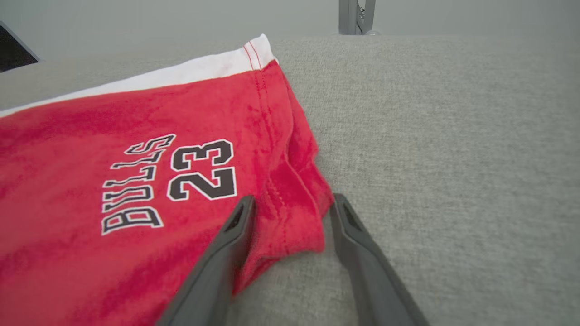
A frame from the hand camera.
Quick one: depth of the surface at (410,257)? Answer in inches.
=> About 3.2 in.
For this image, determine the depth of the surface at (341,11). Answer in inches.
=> Around 16.7 in.
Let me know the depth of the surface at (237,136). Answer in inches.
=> The surface at (237,136) sits about 4.9 in away.
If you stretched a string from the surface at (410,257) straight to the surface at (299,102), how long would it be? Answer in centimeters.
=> Straight line: 10.8 cm.
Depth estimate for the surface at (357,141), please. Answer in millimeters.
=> It's about 118 mm away.
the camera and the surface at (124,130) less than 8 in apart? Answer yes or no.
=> yes
